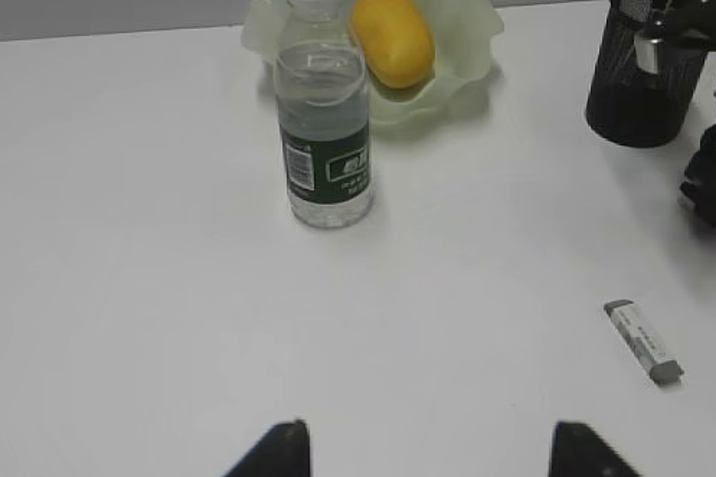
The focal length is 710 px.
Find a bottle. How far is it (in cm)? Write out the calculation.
Pixel: (320, 71)
Edges: (277, 96), (368, 92)
Size in pixels = sqrt((368 - 277)^2 + (96 - 92)^2) = 91 px
True size ≈ 5.4 cm
Depth = focal length * true size / size in pixels = 710 * 5.4 / 91 = 42.1 cm
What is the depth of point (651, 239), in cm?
49.1
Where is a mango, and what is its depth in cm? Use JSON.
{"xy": [388, 20], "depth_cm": 58.3}
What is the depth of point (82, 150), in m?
0.54
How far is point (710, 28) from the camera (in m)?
0.40
